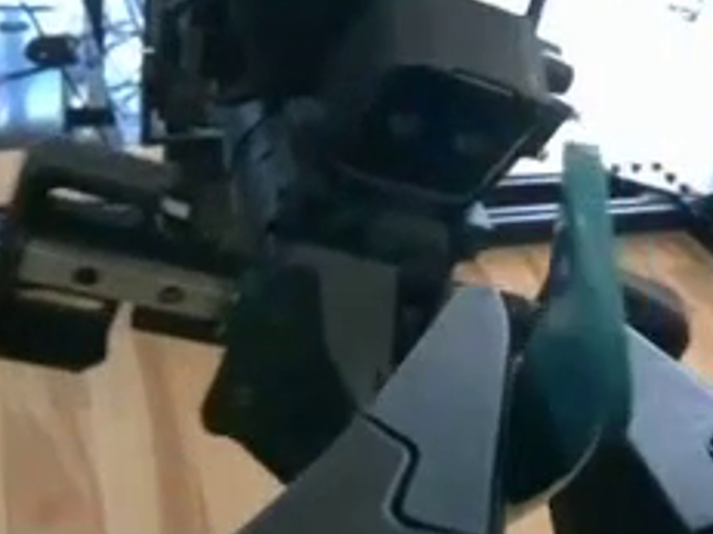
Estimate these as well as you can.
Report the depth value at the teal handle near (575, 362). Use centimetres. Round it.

9 centimetres

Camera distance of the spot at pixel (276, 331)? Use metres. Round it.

0.24 metres

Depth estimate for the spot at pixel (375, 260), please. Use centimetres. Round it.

26 centimetres

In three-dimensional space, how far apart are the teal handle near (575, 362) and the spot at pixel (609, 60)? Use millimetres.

3738 millimetres

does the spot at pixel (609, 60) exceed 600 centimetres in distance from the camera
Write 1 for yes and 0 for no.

0

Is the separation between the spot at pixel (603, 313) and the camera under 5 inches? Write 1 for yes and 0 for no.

1

